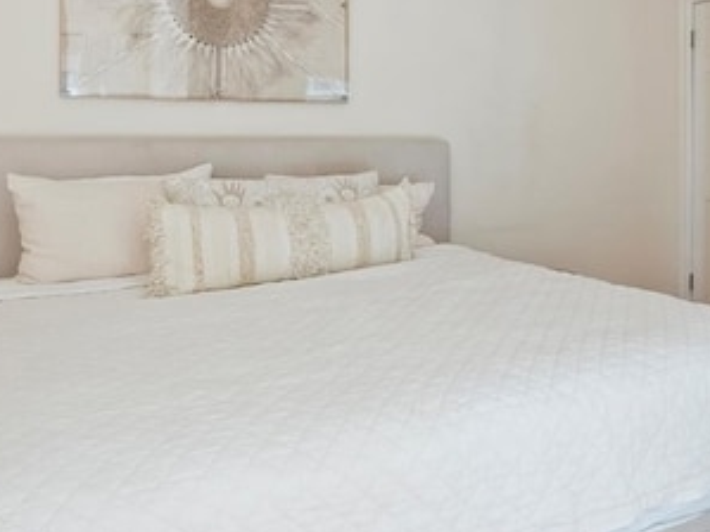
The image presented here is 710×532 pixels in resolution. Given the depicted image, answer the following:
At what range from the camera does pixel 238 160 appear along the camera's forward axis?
318cm

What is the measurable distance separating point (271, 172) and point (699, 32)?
2.63m

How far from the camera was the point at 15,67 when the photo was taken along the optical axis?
9.63ft

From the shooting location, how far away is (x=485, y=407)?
1.42m

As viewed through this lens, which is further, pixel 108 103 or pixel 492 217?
pixel 492 217

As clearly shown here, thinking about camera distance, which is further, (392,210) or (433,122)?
(433,122)

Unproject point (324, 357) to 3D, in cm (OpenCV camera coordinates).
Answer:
(-6, 19, 170)

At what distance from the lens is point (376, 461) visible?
4.29 feet

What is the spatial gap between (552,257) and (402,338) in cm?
236

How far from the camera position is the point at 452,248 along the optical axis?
3.15 m

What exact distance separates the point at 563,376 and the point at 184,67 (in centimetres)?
219

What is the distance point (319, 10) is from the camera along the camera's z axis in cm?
330

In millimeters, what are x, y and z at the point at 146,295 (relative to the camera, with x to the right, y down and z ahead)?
(-623, 81, 2463)

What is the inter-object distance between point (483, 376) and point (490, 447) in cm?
17

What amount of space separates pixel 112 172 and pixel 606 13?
2.67 m

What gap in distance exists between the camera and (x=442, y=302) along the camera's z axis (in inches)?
86.1

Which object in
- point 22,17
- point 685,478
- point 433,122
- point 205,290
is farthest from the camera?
point 433,122

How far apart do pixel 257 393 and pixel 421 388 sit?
307 mm

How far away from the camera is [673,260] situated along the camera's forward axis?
430 centimetres

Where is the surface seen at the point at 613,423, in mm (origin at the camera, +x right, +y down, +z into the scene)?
(516, 312, 1497)

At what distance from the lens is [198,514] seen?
1.20 meters

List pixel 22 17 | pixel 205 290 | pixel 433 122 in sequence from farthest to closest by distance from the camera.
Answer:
pixel 433 122 → pixel 22 17 → pixel 205 290

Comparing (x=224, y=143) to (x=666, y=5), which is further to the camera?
(x=666, y=5)
